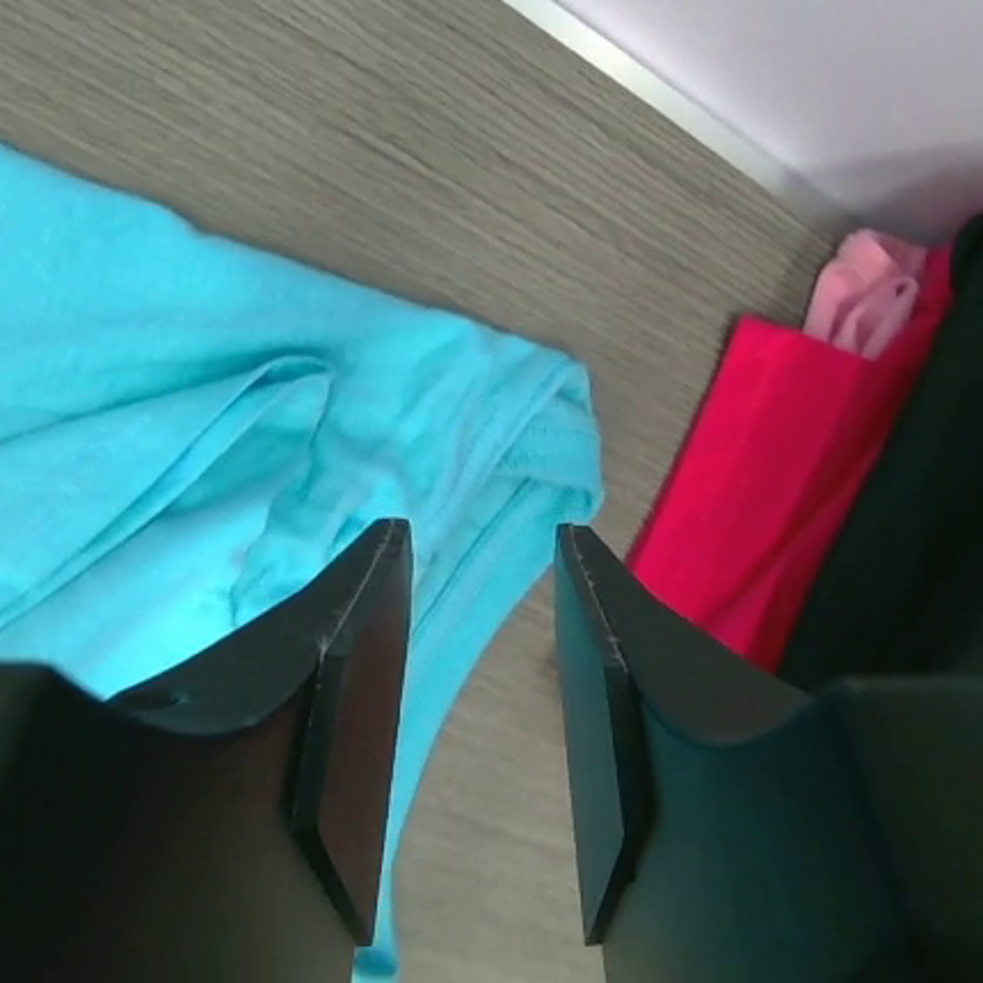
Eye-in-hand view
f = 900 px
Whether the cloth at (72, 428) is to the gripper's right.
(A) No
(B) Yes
A
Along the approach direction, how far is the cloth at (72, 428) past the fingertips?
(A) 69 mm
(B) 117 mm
A
